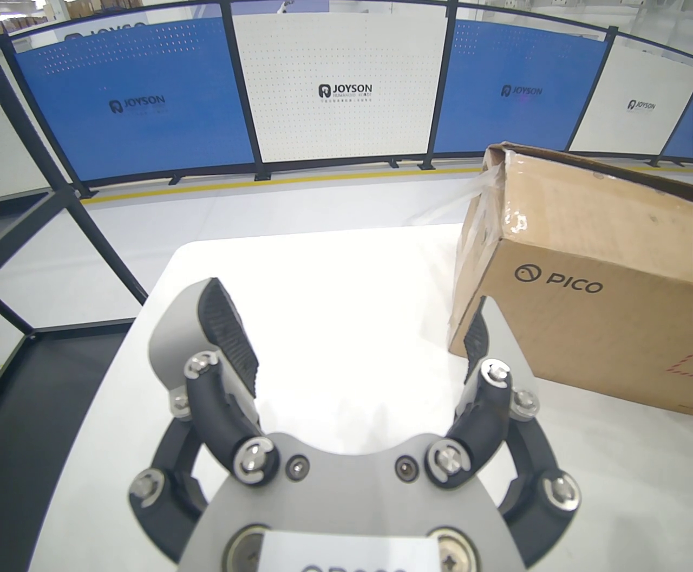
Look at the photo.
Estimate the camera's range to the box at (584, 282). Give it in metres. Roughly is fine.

About 0.19 m

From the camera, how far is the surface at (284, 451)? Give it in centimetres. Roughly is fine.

About 6 cm

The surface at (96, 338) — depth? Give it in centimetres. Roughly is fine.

About 60 cm

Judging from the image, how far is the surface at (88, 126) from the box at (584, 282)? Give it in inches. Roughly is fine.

About 112 in

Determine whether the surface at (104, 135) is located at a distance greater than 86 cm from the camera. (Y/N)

Y

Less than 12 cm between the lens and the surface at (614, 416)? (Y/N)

N

